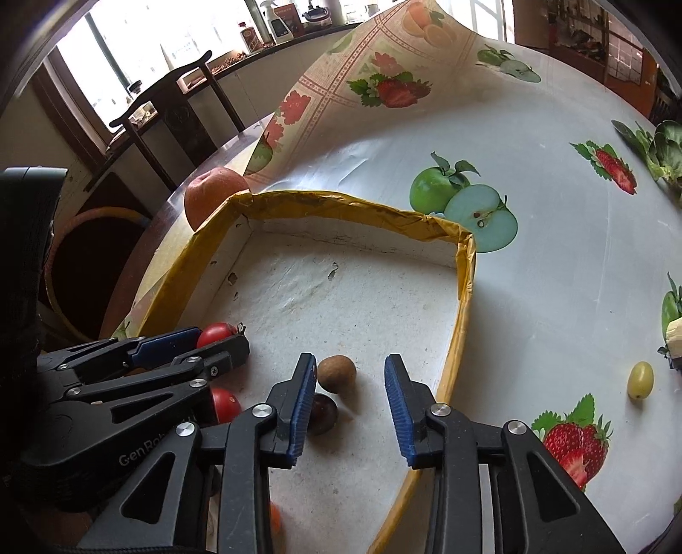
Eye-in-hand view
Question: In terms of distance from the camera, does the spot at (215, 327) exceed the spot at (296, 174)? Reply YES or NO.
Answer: NO

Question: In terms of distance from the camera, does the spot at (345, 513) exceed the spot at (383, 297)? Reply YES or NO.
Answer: NO

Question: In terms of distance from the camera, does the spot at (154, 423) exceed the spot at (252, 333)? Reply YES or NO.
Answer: NO

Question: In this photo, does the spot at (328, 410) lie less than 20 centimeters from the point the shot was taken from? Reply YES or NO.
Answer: YES

